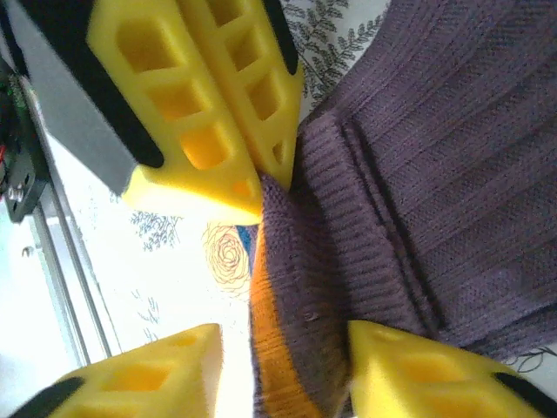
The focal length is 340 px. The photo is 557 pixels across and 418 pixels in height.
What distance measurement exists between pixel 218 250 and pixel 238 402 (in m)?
0.066

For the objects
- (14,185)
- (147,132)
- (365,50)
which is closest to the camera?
(147,132)

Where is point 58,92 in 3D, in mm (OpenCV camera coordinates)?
(-45, -23, 68)

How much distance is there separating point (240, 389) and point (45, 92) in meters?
0.130

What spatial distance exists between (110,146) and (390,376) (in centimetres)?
7.1

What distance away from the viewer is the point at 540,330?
83mm

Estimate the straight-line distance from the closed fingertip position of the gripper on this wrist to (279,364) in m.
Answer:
0.017

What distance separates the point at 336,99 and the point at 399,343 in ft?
0.260

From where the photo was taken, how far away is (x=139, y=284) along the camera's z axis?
19.1 centimetres

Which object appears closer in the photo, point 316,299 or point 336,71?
point 316,299

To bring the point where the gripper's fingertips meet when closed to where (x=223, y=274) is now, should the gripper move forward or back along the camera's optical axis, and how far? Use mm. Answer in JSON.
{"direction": "forward", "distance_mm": 58}

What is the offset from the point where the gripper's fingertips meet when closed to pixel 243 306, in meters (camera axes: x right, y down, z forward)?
(-0.017, 0.006, 0.051)

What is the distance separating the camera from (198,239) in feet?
0.528

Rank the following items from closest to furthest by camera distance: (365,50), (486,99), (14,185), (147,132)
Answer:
(147,132) → (486,99) → (365,50) → (14,185)

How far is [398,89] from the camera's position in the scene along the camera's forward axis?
104 mm

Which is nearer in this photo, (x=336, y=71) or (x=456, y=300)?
(x=456, y=300)

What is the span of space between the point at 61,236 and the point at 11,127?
0.399 feet

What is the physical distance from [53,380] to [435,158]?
314 mm

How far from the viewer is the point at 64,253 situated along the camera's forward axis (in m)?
0.252

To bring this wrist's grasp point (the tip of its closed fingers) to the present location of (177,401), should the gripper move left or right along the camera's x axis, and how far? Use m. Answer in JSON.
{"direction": "left", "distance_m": 0.019}

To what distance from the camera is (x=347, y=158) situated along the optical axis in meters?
0.100

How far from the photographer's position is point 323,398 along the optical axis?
7.9 centimetres

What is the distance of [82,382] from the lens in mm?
62

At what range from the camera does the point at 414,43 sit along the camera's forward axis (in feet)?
0.332

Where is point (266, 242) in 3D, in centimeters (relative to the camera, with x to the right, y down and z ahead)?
(-0.4, 0.8, 8.4)

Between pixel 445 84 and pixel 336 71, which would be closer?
pixel 445 84

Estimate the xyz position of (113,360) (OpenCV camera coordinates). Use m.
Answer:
(-0.035, 0.032, 0.070)
